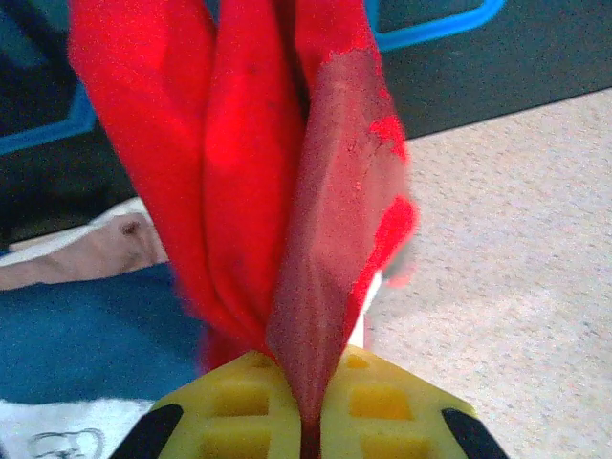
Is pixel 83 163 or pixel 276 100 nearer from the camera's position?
pixel 276 100

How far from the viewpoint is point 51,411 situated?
26.5cm

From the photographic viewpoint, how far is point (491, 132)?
451 millimetres

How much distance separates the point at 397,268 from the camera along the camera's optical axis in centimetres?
39.5

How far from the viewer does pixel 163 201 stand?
93mm

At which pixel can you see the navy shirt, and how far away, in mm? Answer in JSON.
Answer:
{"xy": [86, 325], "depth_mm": 251}

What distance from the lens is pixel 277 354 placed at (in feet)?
0.240

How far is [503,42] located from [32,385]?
49.1 cm

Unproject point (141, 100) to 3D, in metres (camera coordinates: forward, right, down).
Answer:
(0.088, -0.039, -0.031)

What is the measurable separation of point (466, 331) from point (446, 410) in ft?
1.096

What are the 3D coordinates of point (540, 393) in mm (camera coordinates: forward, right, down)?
(331, 211, 148)

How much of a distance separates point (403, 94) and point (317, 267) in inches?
14.40

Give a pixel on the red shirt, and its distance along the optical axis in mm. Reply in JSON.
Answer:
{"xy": [251, 172], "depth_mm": 87}

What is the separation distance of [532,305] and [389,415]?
36.1 centimetres

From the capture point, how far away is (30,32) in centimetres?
25.6

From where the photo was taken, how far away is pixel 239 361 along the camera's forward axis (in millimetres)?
80

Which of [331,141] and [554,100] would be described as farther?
[554,100]

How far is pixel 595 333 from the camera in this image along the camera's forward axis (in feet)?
1.137

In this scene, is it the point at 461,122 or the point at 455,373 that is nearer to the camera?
the point at 455,373
